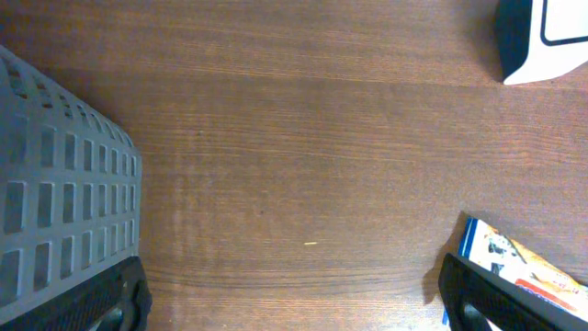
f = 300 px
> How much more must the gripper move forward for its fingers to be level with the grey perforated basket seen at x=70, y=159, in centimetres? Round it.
About 11 centimeters.
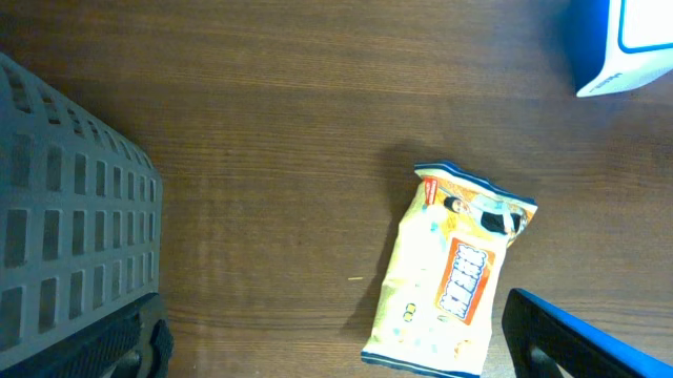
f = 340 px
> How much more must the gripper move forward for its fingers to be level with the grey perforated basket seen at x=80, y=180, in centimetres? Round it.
About 11 centimeters.
